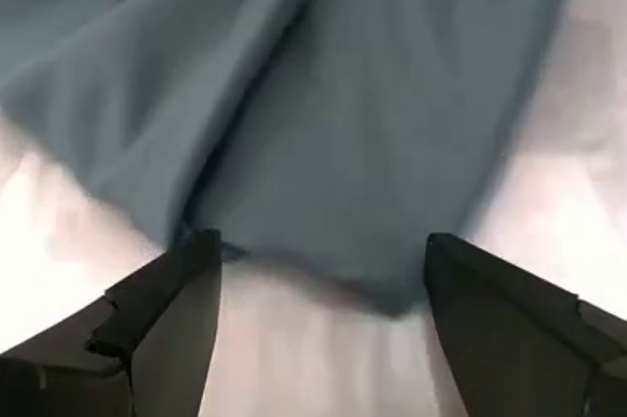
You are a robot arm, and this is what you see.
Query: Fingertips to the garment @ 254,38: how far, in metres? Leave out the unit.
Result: 0.063
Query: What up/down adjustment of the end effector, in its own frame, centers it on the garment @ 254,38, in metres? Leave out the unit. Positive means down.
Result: -0.038
